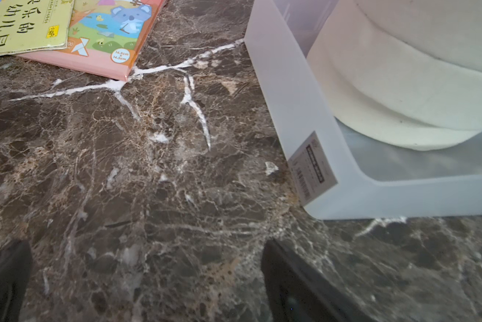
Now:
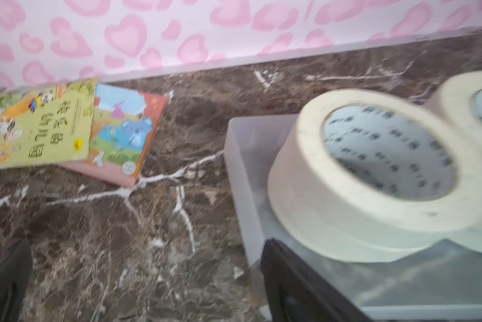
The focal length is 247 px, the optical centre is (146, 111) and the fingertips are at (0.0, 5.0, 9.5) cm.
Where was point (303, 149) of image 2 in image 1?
out of view
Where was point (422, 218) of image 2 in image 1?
out of view
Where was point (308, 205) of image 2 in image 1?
[401, 40]
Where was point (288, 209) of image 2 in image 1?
[351, 73]
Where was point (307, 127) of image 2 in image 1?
out of view
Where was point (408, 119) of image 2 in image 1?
out of view
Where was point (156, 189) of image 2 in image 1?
[157, 80]
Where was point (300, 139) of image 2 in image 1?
out of view
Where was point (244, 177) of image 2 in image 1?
[290, 37]
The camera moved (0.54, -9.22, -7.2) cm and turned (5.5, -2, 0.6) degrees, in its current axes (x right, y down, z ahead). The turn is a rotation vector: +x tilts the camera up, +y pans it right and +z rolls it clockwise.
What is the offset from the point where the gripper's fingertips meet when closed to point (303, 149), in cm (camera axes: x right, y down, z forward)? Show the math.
Same point in image 1: out of view, so can't triangulate
Depth by eye ≈ 18.6 cm
Right of the camera ≈ 11.9 cm
Down from the camera ≈ 2.7 cm
Offset = (right, down, depth) - fingertips = (11.9, 2.7, 18.6) - (0.0, 5.0, 9.5) = (11.9, -2.3, 9.1) cm
Between the fingers? no
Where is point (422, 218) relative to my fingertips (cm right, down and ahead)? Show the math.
Same point in image 1: out of view, so can't triangulate
Depth by eye ≈ 15.3 cm
Right of the camera ≈ 17.2 cm
Down from the camera ≈ 6.2 cm
Offset = (right, down, depth) - fingertips = (17.2, 6.2, 15.3) - (0.0, 5.0, 9.5) = (17.2, 1.2, 5.8) cm
Between the fingers? no
